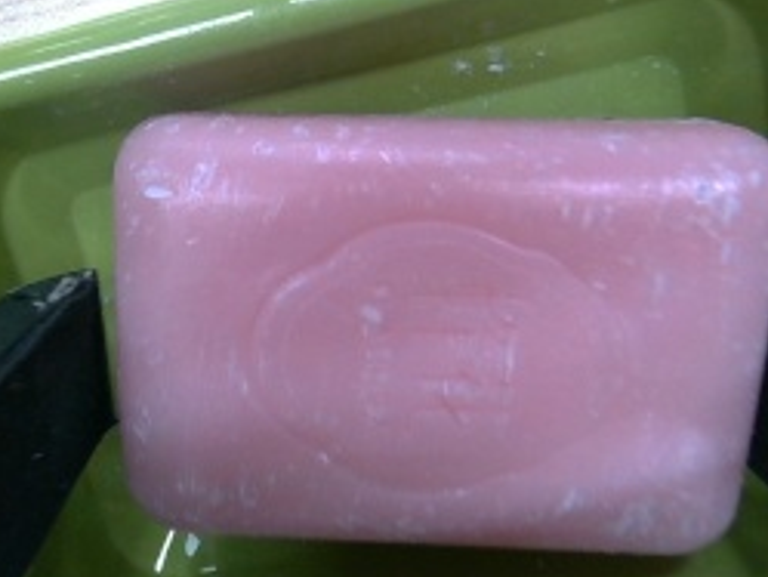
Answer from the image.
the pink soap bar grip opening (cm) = 4.6
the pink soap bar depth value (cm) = 6.9
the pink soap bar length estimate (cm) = 7.0
